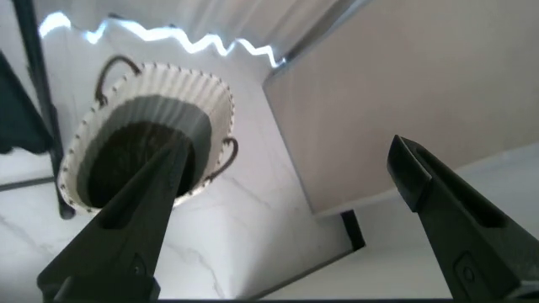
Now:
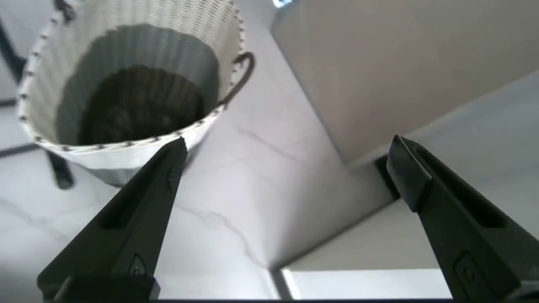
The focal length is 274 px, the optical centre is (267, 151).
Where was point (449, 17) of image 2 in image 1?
[403, 111]
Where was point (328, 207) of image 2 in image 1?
[293, 251]
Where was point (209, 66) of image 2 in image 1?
[204, 130]
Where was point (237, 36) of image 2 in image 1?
[228, 116]
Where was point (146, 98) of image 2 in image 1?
[147, 144]
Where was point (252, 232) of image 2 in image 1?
[222, 269]
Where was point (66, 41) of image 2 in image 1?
[96, 119]
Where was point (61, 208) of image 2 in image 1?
[61, 235]
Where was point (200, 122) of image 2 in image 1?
[190, 193]
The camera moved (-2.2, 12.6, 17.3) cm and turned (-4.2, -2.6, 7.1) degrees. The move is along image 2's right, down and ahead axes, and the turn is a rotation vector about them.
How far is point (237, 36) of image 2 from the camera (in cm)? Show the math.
In image 1: (228, 116)
Lens distortion: small
Without the rotation = (228, 116) rotated by (4.2, 2.6, -7.1) degrees = (235, 100)
Disparity in y = 100 − 36 = 64 px
Pixels from centre = 100 − 151 = -51 px
Depth = (focal length × move down − pixels from centre × move ahead) ÷ disparity = (274 × 12.6 − (-51) × 17.3) ÷ 64 = (3452.4 − (-882.3)) ÷ 64 = 4334.7 ÷ 64 = 67.7 cm
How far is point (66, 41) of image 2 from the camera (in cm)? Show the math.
In image 1: (96, 119)
Lens distortion: small
Without the rotation = (96, 119) rotated by (4.2, 2.6, -7.1) degrees = (108, 120)
Disparity in y = 120 − 41 = 79 px
Pixels from centre = 120 − 151 = -31 px
Depth = (focal length × move down − pixels from centre × move ahead) ÷ disparity = (274 × 12.6 − (-31) × 17.3) ÷ 79 = (3452.4 − (-536.3)) ÷ 79 = 3988.7 ÷ 79 = 50.5 cm
